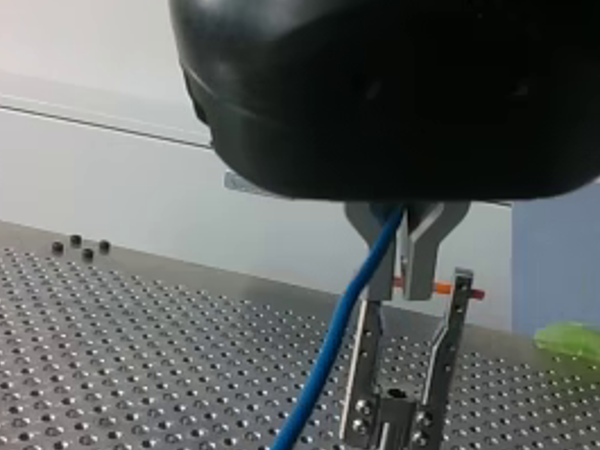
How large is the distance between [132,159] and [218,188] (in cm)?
15.2

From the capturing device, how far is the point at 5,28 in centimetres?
142.5

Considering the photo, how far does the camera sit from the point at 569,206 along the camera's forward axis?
3.064 ft

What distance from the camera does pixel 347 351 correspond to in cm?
52.1

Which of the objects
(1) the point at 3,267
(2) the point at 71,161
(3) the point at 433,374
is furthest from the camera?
(2) the point at 71,161

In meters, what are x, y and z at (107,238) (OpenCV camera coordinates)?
(-0.329, 0.024, 1.205)

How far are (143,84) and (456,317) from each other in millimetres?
1266

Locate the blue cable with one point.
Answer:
(329, 351)

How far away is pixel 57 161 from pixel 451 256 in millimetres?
672

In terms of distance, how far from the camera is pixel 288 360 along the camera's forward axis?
0.496 m

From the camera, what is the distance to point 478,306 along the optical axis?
3.498 feet

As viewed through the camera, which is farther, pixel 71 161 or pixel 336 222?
pixel 71 161

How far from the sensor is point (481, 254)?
3.439ft

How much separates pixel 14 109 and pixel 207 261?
40.5 cm

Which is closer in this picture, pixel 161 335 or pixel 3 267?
pixel 161 335

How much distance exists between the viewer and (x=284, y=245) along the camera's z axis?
1.127 metres

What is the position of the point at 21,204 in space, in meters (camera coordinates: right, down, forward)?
(-0.480, -0.034, 1.232)

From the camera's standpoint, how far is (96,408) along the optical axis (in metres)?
0.408
